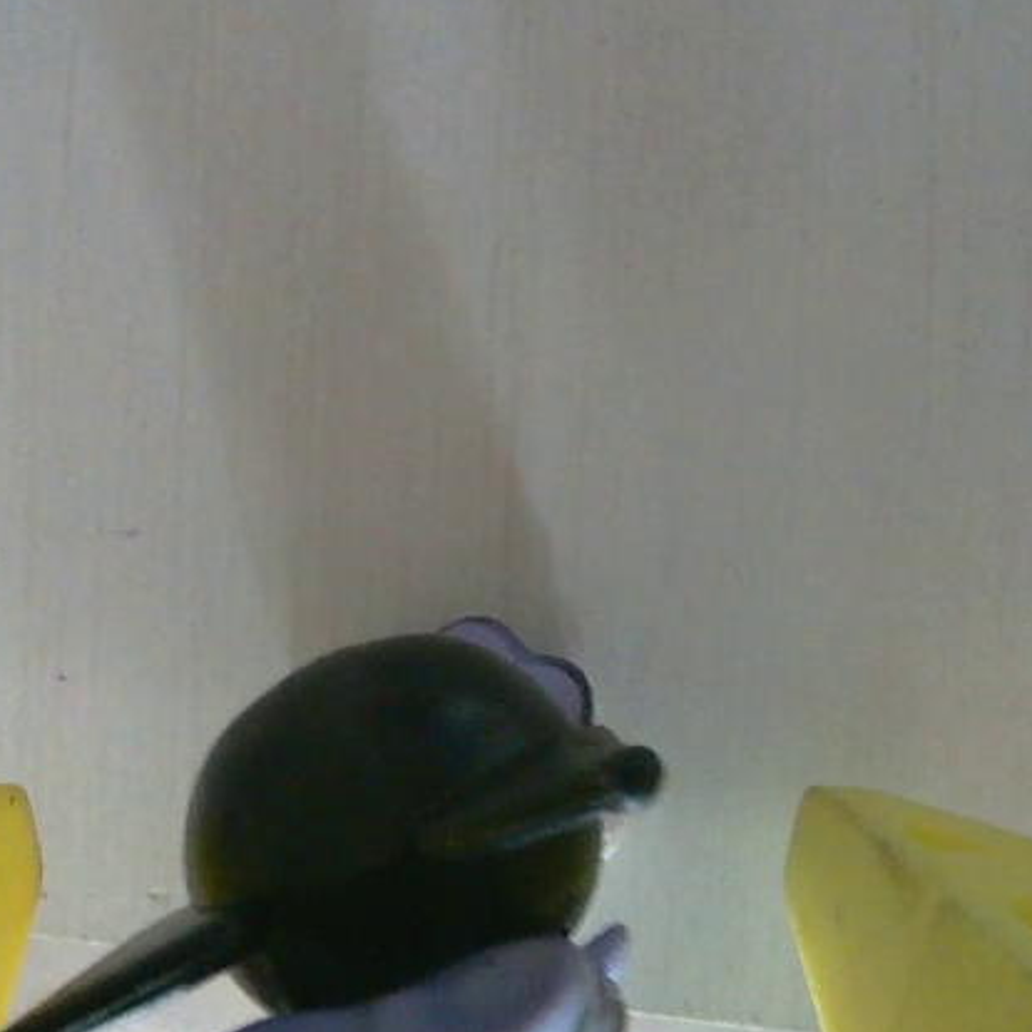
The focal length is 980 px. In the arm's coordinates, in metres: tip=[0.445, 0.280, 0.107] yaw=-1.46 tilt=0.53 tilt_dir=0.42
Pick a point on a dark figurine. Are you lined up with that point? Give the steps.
Dark figurine: pixel (384, 824)
Spot straight below the gripper: (414, 836)
Offset right in the picture ≈ 0.001 m
Offset up in the picture ≈ 0.007 m
Picture right, in the arm's axes = (cos(yaw), sin(yaw)) = (cos(-1.46), sin(-1.46)) = (0.111, -0.994)
Picture up, in the arm's axes = (-sin(yaw), cos(yaw)) = (0.994, 0.111)
Move = offset right * picture right + offset up * picture up = 0.001 * (0.111, -0.994) + 0.007 * (0.994, 0.111) = (0.007, 0.000) m
Target = tip + move = (0.445, 0.280) + (0.007, 0.000) = (0.452, 0.280) m
Length of the move = sqrt(0.007^2 + 0.000^2) = 0.007 m
Lined up (within 0.02 m)? 0.007 < 0.02, so yes
